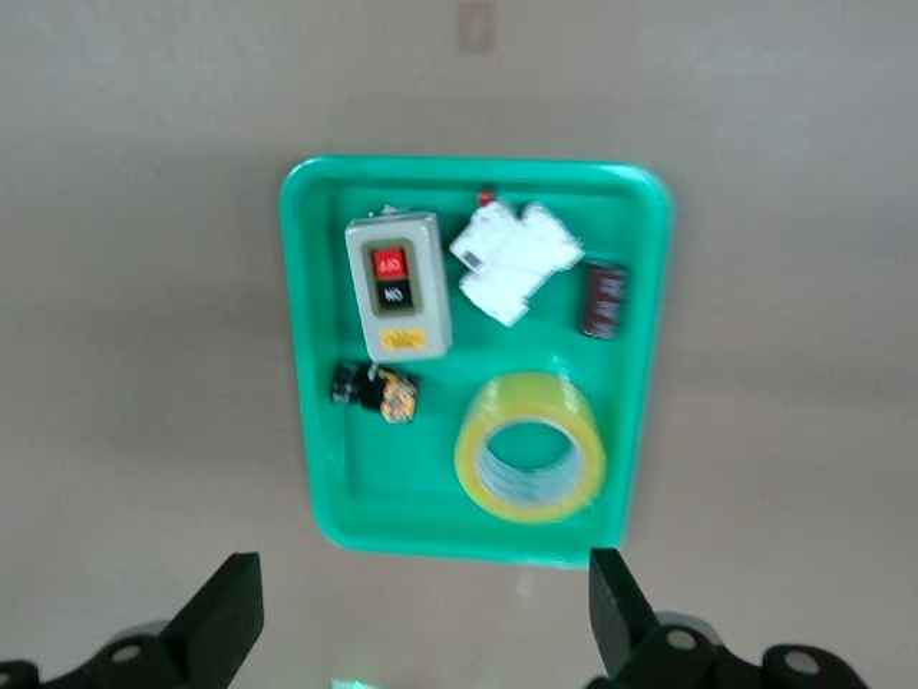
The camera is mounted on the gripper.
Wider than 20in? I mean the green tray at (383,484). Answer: No
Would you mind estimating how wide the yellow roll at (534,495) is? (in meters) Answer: Approx. 0.108m
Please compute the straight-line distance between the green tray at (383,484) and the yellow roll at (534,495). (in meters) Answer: Approx. 0.139m
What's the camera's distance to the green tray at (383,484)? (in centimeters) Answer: Approx. 49.8cm
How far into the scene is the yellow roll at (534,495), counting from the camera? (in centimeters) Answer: Approx. 44.5cm
